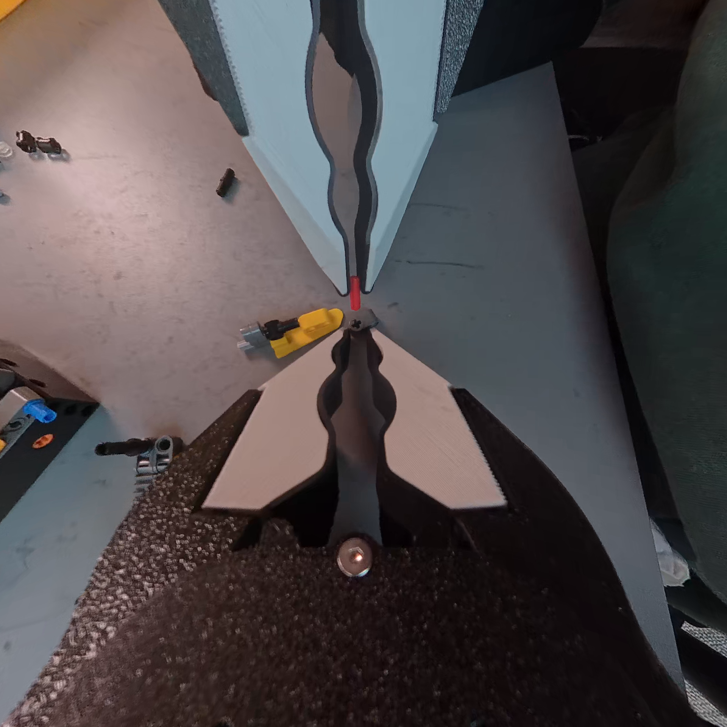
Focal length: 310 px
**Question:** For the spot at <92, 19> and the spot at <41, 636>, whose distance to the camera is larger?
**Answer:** It's the spot at <92, 19>.

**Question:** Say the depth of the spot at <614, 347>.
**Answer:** About 16.3 cm from the camera.

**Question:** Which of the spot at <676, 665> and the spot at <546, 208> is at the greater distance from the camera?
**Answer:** The spot at <546, 208> is the farther one.

